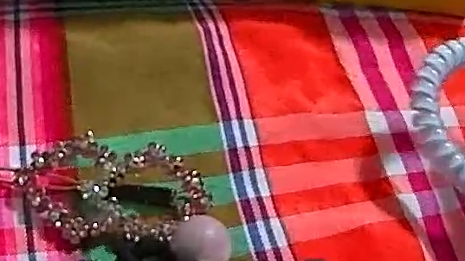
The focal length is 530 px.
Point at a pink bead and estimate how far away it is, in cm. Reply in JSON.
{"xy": [203, 239], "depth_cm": 12.5}
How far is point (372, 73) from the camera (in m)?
0.183
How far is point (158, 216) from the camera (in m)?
0.136
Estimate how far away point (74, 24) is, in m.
0.161
